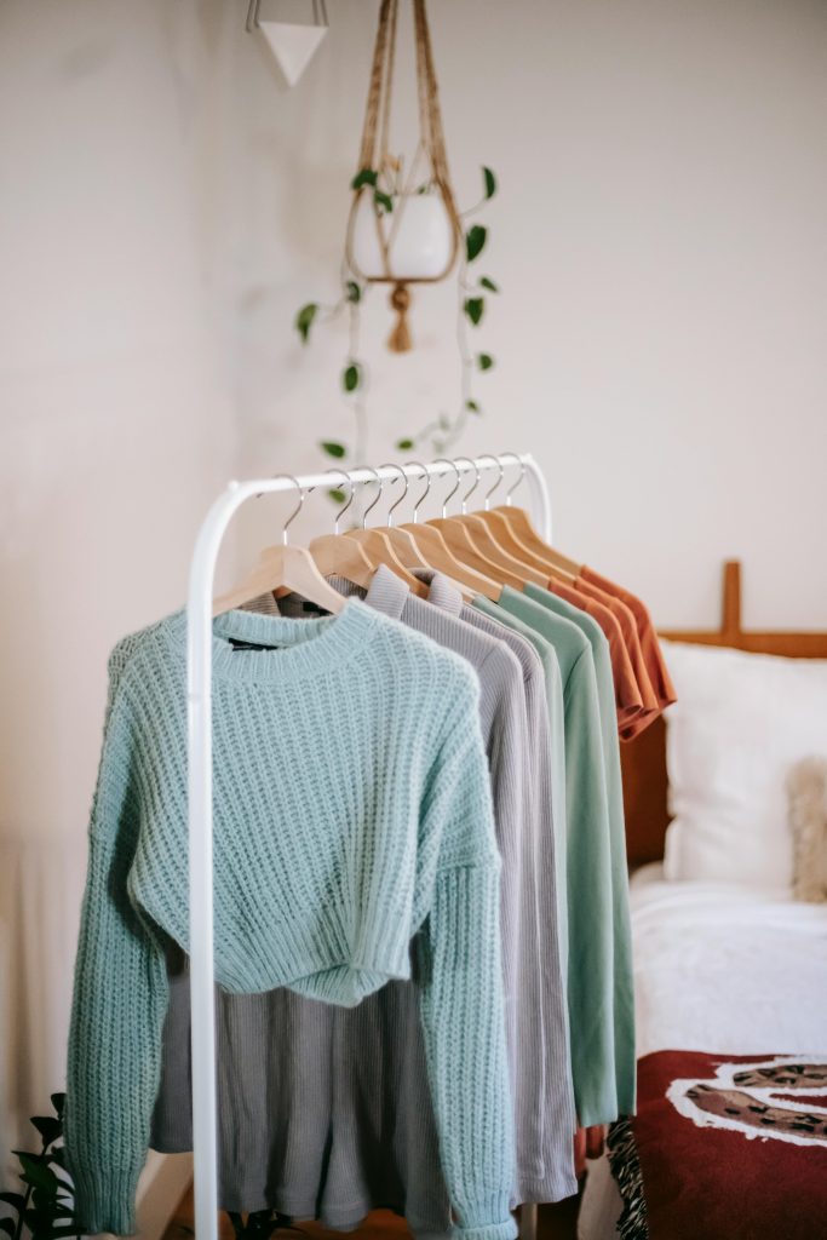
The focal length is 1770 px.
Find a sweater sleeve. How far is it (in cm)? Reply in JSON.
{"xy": [110, 998], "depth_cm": 168.6}
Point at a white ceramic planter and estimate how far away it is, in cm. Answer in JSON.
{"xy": [405, 239], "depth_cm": 292.0}
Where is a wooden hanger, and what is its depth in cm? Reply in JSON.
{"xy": [285, 574], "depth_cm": 174.7}
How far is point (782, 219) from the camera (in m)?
3.097
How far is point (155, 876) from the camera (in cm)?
162.1
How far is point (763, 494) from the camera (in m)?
3.177
